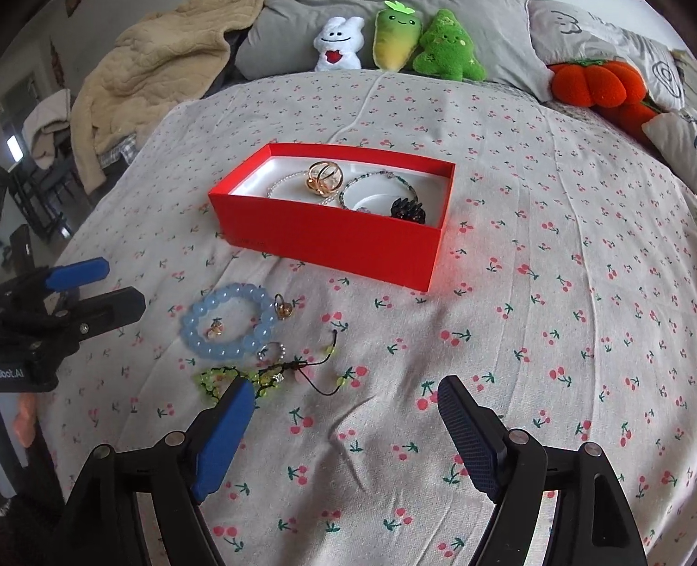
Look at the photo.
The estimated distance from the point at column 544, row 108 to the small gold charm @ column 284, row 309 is five hundred forty-four millimetres.
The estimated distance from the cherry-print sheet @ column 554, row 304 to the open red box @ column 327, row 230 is one hundred seventy-three millimetres.
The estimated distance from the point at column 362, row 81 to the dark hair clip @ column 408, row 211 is three hundred ninety-three millimetres.
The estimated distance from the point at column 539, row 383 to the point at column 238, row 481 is one hundred eighty-six millimetres.
